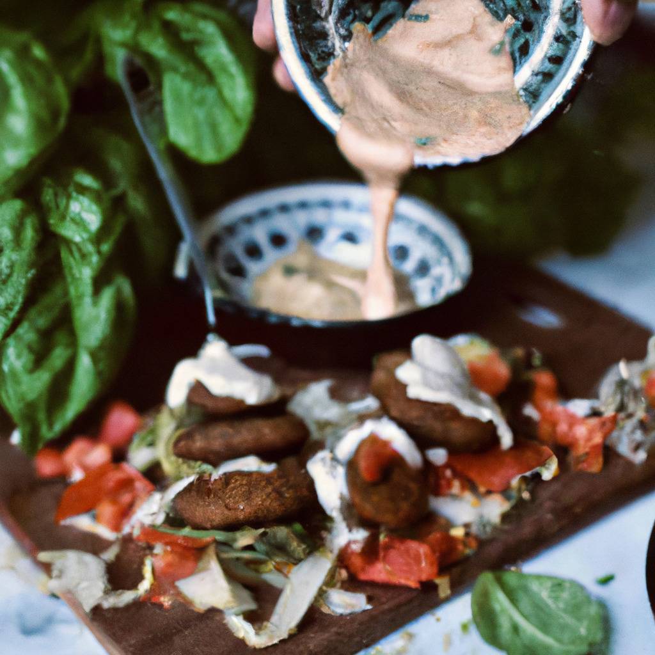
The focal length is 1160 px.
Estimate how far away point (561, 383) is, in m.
0.517
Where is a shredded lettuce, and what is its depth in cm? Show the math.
Pixel: (89, 579)
Opposite edges: (38, 561), (143, 593)
Size in the image = √((143 − 38)² + (593 − 561)²) = 110 px
Real size ≈ 4.0 cm
Depth = focal length × real size ÷ size in the image = 1160 × 4.0 ÷ 110 = 42.2 cm
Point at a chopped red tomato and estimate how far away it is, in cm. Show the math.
Pixel: (499, 464)
Opposite edges: (455, 471), (551, 455)
Size in the image = √((551 − 455)² + (471 − 455)²) = 97 px
Real size ≈ 3.9 cm
Depth = focal length × real size ÷ size in the image = 1160 × 3.9 ÷ 97 = 46.6 cm
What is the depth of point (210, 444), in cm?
44.1
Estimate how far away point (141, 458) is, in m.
0.477
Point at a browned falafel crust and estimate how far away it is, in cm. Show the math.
Pixel: (245, 496)
Opposite edges: (174, 510), (312, 485)
Size in the image = √((312 − 174)² + (510 − 485)²) = 140 px
Real size ≈ 5.1 cm
Depth = focal length × real size ÷ size in the image = 1160 × 5.1 ÷ 140 = 42.3 cm
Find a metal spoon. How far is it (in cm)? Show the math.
Pixel: (165, 169)
Opposite edges: (128, 53), (214, 326)
Size in the image = √((214 − 128)² + (326 − 53)²) = 286 px
Real size ≈ 12.4 cm
Depth = focal length × real size ÷ size in the image = 1160 × 12.4 ÷ 286 = 50.3 cm
